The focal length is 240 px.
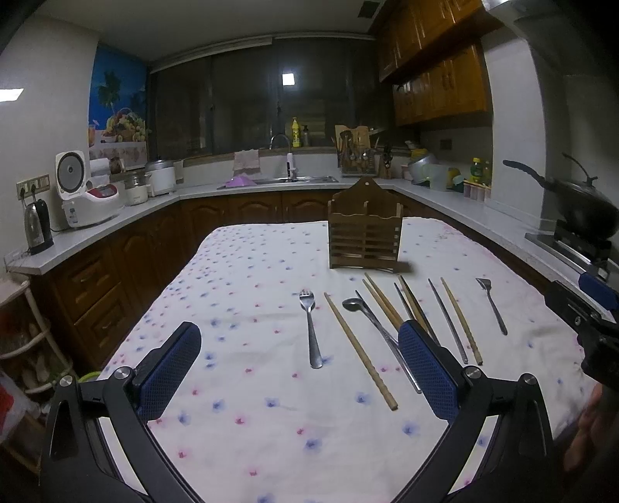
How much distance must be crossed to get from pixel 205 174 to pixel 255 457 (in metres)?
2.126

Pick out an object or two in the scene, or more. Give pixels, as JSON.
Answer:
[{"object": "kettle", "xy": [38, 226]}]

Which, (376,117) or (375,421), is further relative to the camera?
(376,117)

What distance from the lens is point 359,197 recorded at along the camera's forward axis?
1.580 ft

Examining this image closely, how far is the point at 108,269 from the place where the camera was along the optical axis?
814 mm

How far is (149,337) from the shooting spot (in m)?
0.293

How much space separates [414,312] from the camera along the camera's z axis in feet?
1.094

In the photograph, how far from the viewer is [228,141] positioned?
1.960 m

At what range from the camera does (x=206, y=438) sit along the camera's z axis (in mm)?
164

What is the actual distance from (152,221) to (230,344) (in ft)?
3.917

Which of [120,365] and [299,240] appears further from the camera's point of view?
[299,240]

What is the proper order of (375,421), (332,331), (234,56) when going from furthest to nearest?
(234,56) → (332,331) → (375,421)

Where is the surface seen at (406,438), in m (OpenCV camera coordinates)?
(0.101, 0.171, 0.156)

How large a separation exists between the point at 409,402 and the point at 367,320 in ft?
0.480

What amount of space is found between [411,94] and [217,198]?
161.0 centimetres

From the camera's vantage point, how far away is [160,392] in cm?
6.5

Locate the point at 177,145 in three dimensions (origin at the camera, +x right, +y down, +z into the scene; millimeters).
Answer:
(-1178, -1067, 1953)

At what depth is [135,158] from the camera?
5.637 ft
